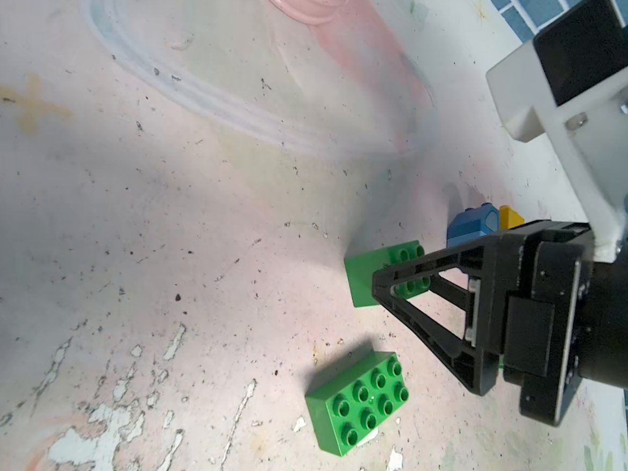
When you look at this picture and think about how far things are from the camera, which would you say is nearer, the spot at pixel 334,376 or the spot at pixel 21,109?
spot at pixel 21,109
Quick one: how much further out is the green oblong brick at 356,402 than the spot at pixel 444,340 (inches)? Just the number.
2
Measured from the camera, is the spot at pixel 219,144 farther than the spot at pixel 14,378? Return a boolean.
True
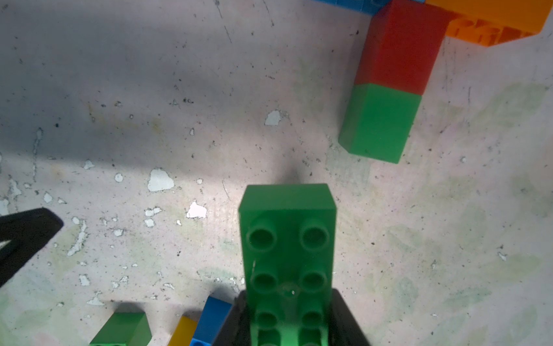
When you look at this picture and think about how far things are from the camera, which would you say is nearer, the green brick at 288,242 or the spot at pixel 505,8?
green brick at 288,242
